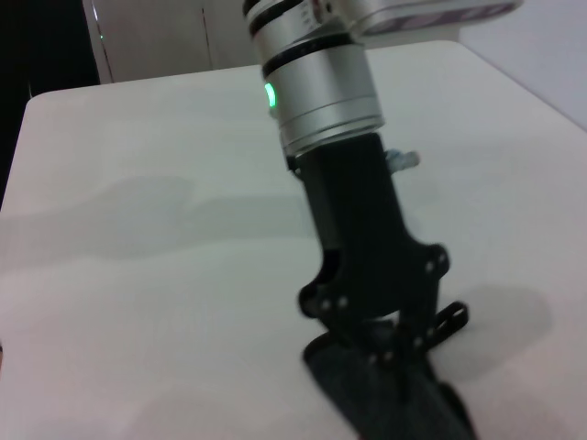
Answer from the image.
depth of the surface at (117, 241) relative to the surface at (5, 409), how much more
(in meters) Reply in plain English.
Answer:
Taking the surface at (5, 409) as the reference, the surface at (117, 241) is farther away by 0.12 meters.
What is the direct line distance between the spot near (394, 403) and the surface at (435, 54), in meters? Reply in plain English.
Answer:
The real-world distance between the spot near (394, 403) and the surface at (435, 54) is approximately 0.58 meters.
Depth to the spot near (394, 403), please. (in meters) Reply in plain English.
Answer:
The spot near (394, 403) has a depth from the camera of 0.29 meters.
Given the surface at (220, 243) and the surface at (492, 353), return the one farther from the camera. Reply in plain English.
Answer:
Of the surface at (220, 243) and the surface at (492, 353), the one farther from the camera is the surface at (220, 243).
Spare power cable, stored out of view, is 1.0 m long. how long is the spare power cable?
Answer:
The spare power cable is 1.0 m long.
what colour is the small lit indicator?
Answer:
Green
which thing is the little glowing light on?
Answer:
The silver part of the robot arm
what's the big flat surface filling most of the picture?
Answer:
A tabletop
